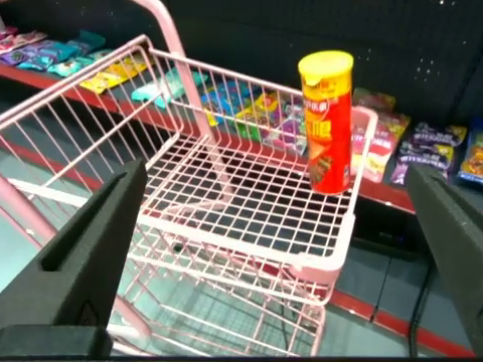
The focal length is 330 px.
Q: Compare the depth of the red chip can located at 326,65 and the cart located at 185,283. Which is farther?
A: The cart is the more distant one.
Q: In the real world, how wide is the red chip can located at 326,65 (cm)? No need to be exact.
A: Roughly 6 centimeters.
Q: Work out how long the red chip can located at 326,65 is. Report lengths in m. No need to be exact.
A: It comes to about 0.21 meters.
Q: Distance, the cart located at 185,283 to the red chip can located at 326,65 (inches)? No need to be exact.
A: They're about 35 inches apart.
